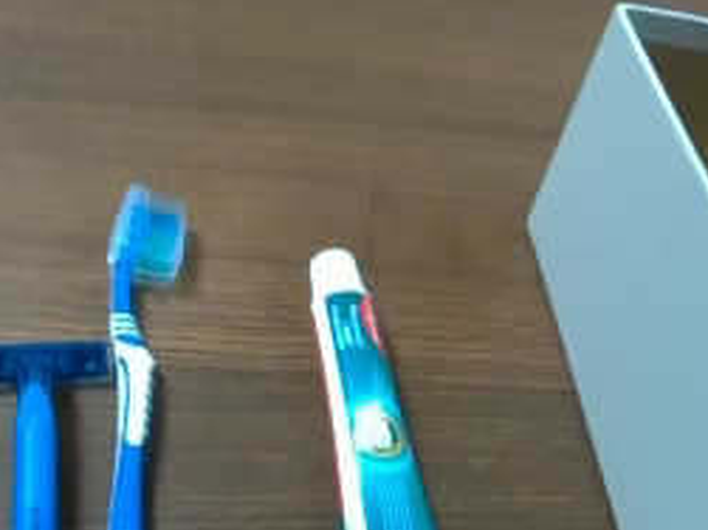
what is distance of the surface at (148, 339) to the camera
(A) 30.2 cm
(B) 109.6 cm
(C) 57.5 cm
(A)
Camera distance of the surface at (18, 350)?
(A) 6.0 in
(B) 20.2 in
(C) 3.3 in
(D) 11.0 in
(D)
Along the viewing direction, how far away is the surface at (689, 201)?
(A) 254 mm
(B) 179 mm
(A)
